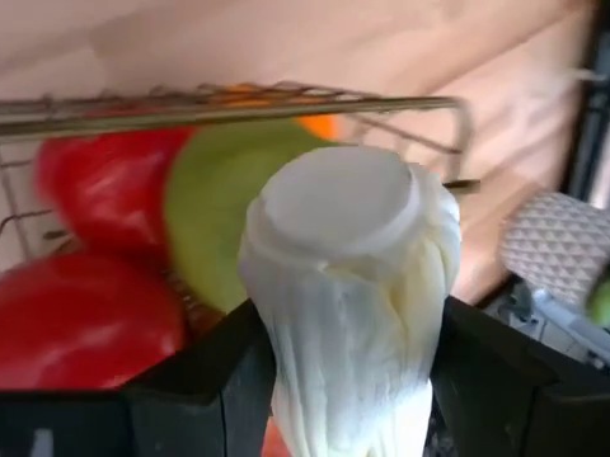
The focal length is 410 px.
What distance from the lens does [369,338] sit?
78mm

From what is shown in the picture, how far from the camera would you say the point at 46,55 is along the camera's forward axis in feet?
0.66

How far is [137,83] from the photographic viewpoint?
0.753ft

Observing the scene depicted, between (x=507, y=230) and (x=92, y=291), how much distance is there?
56.0cm

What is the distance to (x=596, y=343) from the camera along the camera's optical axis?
10.096 feet

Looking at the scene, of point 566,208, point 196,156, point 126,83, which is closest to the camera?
point 196,156

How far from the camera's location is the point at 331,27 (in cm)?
27.6

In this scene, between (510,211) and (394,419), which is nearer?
(394,419)

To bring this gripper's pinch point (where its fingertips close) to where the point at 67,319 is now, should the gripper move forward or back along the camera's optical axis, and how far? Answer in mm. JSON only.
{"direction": "forward", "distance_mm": 29}

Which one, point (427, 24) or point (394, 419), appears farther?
point (427, 24)

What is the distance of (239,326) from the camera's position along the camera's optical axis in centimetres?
7.8

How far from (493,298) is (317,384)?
638mm

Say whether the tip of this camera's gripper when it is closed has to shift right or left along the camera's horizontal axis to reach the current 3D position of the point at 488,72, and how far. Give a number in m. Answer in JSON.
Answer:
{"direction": "right", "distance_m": 0.164}

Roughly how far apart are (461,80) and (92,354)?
0.37m

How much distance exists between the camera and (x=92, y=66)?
0.21m

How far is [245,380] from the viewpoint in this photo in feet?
0.23

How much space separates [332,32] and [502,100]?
24.2 cm

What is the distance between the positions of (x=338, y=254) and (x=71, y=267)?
0.404 feet

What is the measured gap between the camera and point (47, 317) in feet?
0.45

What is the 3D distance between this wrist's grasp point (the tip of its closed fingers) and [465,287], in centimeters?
54.2

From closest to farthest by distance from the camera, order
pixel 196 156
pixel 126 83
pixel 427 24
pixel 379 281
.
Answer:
pixel 379 281 → pixel 196 156 → pixel 126 83 → pixel 427 24

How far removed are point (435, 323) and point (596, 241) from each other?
1.756 ft

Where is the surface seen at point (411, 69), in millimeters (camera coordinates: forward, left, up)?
(333, -87, 130)

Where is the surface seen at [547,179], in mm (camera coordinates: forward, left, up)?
(574, -347, 70)

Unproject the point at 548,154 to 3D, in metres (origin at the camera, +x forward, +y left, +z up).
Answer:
(0.539, -0.327, 0.100)

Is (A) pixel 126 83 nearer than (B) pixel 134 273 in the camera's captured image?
No

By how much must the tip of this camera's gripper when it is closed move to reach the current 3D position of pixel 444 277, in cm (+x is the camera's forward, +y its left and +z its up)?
(-2.7, -1.4, 0.9)
